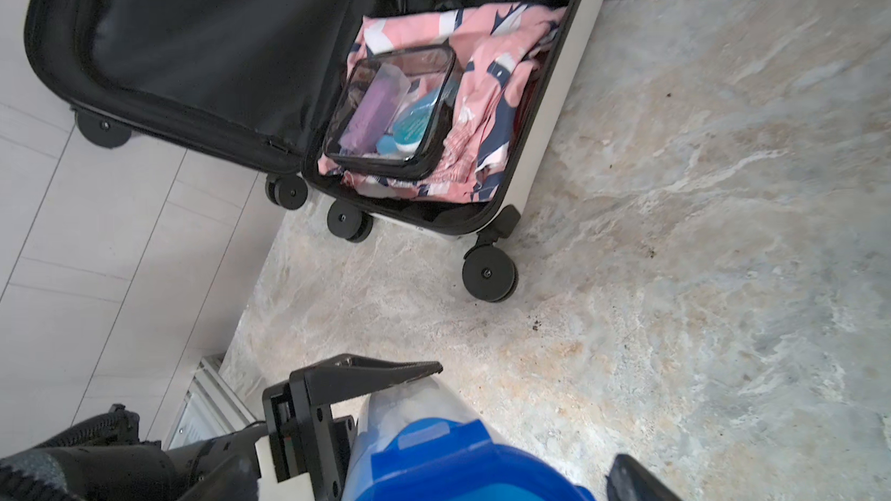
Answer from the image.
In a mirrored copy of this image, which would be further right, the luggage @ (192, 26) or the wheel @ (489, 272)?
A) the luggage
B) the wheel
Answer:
A)
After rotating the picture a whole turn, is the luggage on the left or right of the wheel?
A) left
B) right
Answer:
A)
